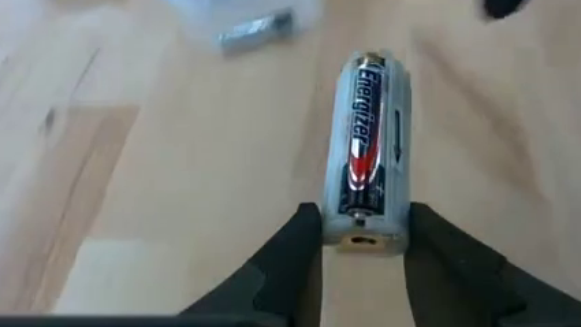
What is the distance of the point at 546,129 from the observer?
0.193 metres

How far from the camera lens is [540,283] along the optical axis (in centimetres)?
6.5

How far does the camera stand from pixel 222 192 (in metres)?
0.190

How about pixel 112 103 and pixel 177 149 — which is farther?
pixel 112 103

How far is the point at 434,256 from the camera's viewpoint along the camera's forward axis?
7.9 cm

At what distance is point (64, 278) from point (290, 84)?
0.130m

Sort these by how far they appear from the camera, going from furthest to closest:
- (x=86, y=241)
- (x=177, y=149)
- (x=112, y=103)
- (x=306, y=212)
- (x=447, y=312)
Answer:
(x=112, y=103)
(x=177, y=149)
(x=86, y=241)
(x=306, y=212)
(x=447, y=312)

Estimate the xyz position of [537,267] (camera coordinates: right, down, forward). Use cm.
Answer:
(9.0, 3.8, 15.6)

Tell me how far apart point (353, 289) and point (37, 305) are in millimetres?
114

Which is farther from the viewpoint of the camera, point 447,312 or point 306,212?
point 306,212

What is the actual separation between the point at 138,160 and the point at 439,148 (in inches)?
5.31

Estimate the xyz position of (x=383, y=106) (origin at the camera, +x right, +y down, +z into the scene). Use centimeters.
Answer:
(2.4, -1.5, 11.3)

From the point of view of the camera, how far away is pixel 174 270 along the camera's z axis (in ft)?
0.560

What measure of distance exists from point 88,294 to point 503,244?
6.10 inches

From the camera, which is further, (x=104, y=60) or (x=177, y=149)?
(x=104, y=60)

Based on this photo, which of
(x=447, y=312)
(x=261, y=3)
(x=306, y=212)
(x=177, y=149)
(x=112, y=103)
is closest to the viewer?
(x=447, y=312)

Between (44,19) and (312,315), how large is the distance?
283mm

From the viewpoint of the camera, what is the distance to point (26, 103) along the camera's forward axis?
0.775 ft

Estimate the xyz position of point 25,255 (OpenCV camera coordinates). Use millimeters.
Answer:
(-103, 36, 181)

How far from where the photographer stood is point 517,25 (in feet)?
0.785

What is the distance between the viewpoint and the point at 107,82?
241 mm

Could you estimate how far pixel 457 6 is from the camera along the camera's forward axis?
10.03 inches

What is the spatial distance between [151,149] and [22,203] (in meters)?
0.056
